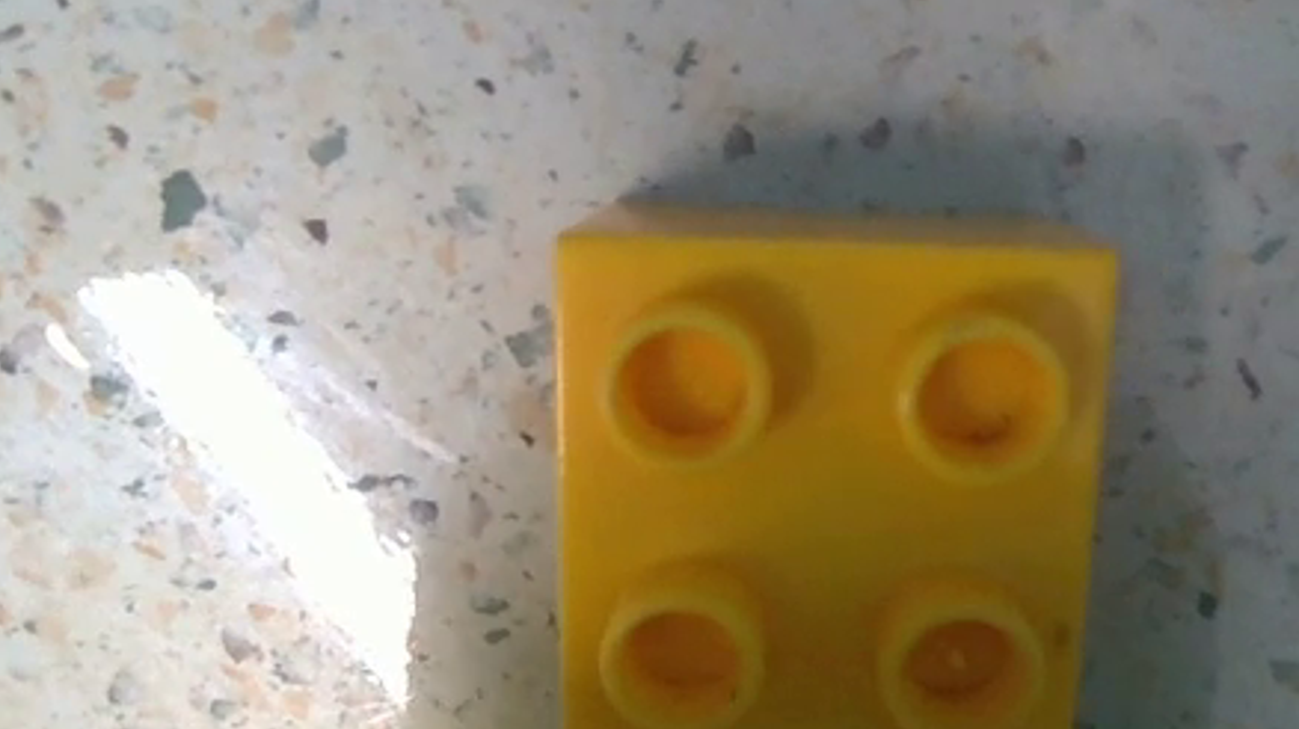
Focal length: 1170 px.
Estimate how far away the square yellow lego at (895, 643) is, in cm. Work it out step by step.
Physical size ≈ 3.1 cm
Edges: (562, 643), (1078, 643)
Size in pixels = 1078 - 562 = 516 px
Depth = focal length * physical size / size in pixels = 1170 * 3.1 / 516 = 7.0 cm
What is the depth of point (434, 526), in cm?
8.9
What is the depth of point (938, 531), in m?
0.069
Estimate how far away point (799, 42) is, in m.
0.080
